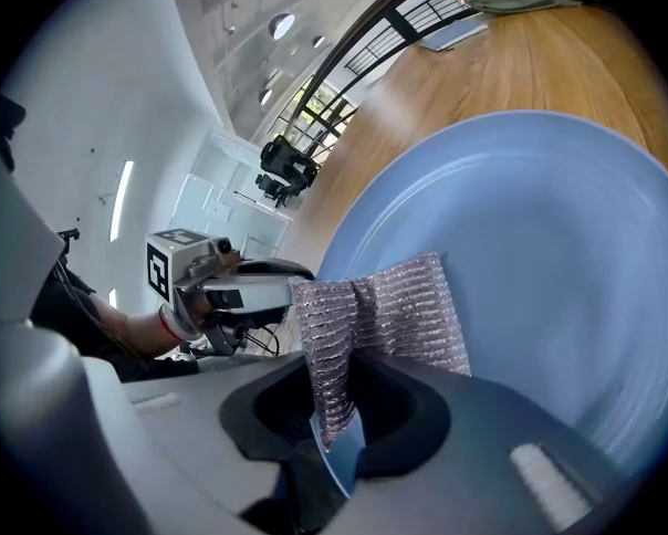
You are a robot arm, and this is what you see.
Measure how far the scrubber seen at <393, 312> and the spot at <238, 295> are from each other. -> About 0.129 metres.
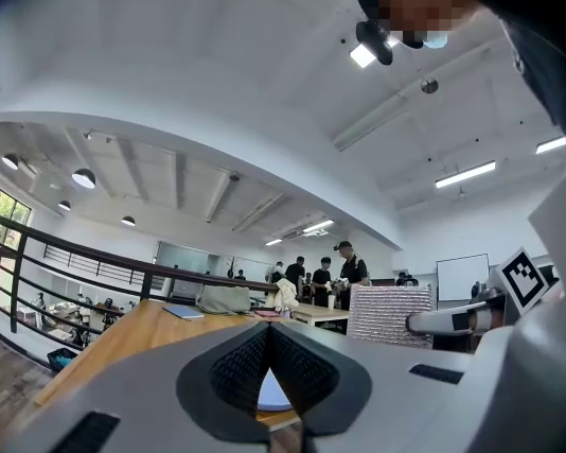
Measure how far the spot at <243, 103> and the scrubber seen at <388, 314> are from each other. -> About 2.516 metres.
